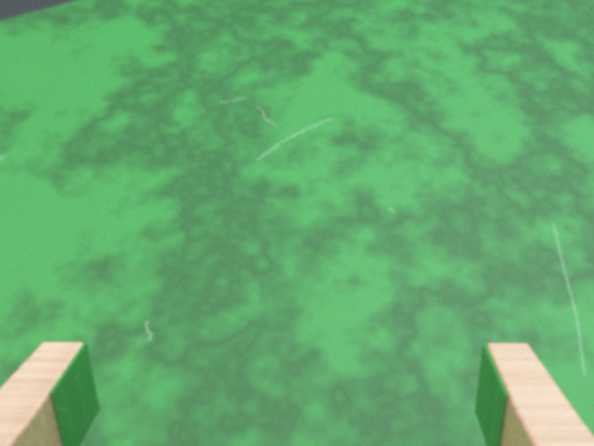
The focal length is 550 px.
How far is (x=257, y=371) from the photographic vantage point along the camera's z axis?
193 mm

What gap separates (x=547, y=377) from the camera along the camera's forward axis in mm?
107

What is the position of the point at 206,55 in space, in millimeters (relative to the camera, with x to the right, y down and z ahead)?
(-48, -90, 292)

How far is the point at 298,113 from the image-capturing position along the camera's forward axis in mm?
265

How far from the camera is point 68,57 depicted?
0.292 m

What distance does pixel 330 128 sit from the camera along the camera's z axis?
0.850ft

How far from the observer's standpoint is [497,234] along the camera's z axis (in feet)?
0.731

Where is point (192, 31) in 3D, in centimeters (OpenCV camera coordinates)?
(-5.8, -10.7, 30.4)

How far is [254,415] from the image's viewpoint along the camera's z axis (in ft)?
0.606

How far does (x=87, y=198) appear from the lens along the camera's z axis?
0.782 ft

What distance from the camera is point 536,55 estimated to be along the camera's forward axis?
28.7 centimetres

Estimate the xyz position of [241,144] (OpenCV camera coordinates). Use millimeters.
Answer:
(-26, -37, 254)
